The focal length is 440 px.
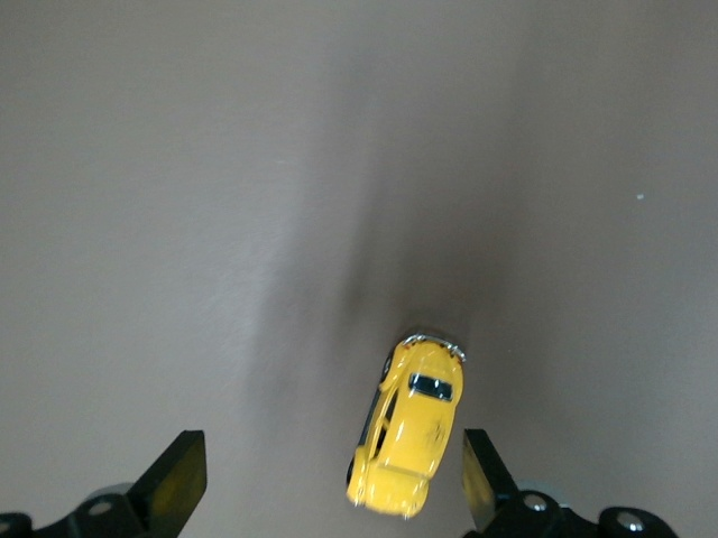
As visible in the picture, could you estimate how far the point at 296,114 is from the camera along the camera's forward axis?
9.76 inches

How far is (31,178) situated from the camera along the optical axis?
0.793ft

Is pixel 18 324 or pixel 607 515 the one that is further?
pixel 18 324

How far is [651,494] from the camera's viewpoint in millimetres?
280

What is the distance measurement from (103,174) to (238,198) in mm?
76

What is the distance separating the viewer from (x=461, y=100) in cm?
25.3

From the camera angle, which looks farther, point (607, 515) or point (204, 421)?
point (204, 421)

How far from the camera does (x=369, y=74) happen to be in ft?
0.815

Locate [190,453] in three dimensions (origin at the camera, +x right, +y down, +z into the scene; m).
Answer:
(-0.055, 0.057, 0.137)

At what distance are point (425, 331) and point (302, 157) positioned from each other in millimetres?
126

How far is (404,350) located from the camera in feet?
0.806

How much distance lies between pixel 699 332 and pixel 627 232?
81 millimetres

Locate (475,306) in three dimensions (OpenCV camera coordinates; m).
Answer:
(0.068, 0.020, 0.264)

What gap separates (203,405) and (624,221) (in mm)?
278

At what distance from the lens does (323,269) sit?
25.6 centimetres

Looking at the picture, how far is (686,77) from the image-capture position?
0.259 meters

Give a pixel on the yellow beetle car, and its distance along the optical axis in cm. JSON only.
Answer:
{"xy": [407, 432], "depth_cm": 22.4}
